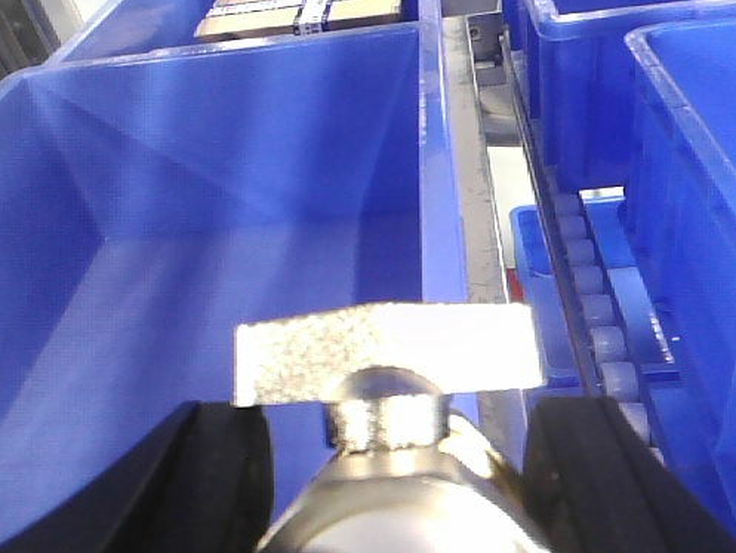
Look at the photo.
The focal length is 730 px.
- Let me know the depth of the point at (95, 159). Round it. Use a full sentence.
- The camera is separated from the point at (95, 159) by 64 cm.
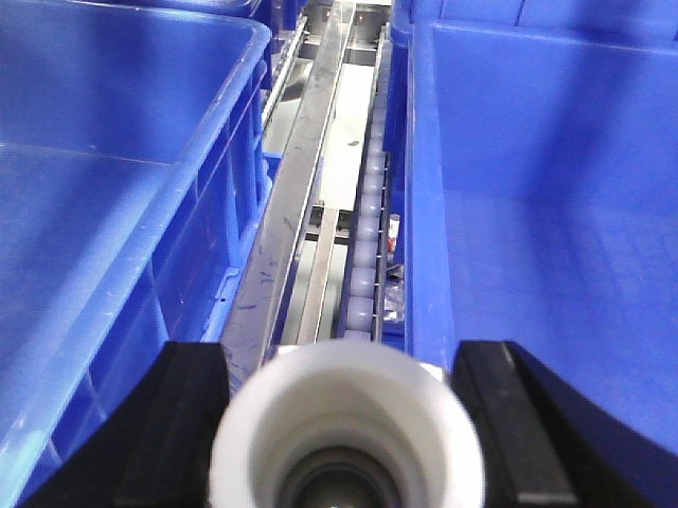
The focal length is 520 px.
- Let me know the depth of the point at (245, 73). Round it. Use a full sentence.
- The camera is separated from the point at (245, 73) by 39 cm.
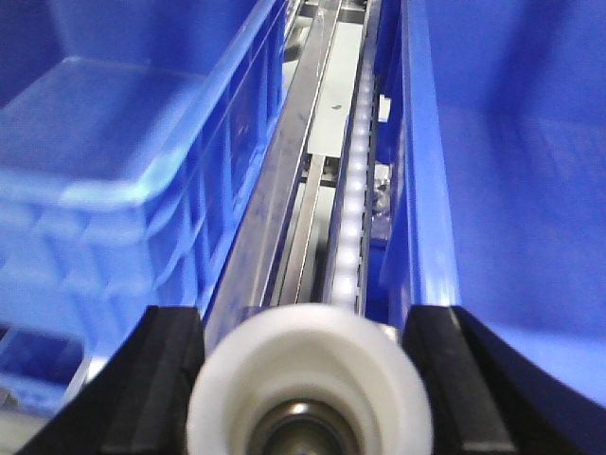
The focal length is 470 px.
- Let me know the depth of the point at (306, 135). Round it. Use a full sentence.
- The camera is separated from the point at (306, 135) by 56 cm.
